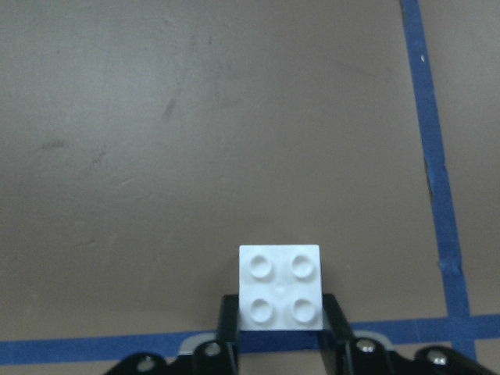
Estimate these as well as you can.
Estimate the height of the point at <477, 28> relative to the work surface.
around 0.0 centimeters
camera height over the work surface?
around 16.3 centimeters
